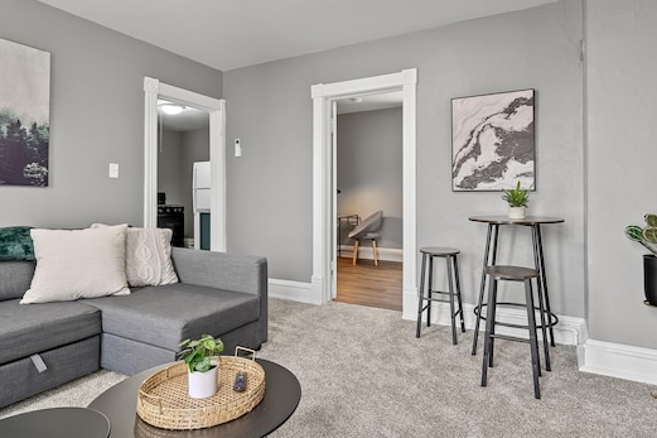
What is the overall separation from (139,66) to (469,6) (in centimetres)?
285

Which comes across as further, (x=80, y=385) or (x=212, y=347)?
(x=80, y=385)

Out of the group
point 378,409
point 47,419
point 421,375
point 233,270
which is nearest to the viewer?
point 47,419

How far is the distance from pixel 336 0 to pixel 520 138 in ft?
5.60

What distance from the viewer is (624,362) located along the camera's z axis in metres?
2.36

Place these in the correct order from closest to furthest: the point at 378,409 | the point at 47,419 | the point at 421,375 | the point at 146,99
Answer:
the point at 47,419
the point at 378,409
the point at 421,375
the point at 146,99

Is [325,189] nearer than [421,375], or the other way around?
[421,375]

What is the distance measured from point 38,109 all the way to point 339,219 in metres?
4.96

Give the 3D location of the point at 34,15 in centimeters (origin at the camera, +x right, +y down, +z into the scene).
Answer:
(-212, -147, 294)

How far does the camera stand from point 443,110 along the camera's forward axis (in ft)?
11.0

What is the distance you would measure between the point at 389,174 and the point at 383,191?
0.99 feet

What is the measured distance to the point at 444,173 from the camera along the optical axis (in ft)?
11.0

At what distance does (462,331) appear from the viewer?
3193 mm

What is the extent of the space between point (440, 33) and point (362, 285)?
293 centimetres

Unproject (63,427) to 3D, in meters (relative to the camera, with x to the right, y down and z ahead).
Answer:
(-0.71, 0.56, 1.13)

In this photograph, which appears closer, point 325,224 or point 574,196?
point 574,196

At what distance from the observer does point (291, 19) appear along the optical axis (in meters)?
3.26

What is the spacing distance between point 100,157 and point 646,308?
3.99 meters

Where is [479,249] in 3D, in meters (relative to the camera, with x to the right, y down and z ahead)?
(1.21, 0.24, 3.25)

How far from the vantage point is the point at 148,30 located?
347 cm

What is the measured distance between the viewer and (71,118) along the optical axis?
3179 mm

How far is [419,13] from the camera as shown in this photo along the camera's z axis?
3121mm

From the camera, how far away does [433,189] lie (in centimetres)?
342
